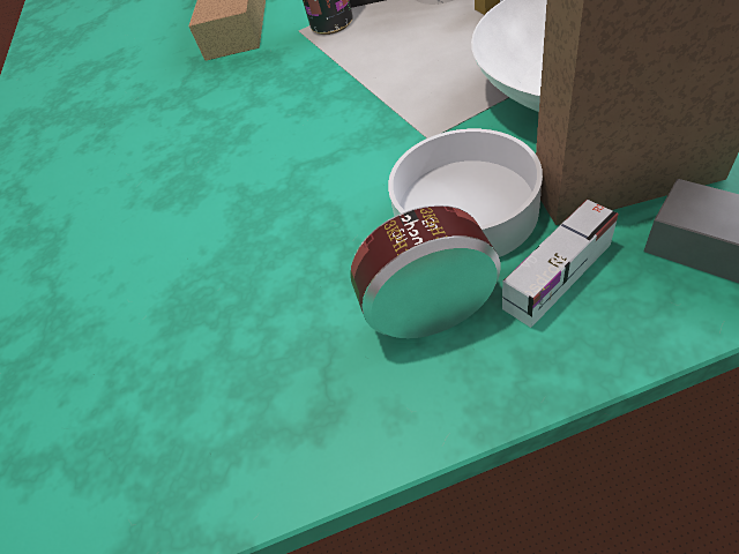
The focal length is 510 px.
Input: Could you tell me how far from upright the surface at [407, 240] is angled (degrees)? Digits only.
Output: 80
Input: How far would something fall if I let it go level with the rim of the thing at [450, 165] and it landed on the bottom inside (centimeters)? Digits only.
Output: 3
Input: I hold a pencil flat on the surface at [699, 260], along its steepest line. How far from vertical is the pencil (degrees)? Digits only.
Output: 0
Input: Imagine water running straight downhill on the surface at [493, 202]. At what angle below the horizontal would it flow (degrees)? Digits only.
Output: 0
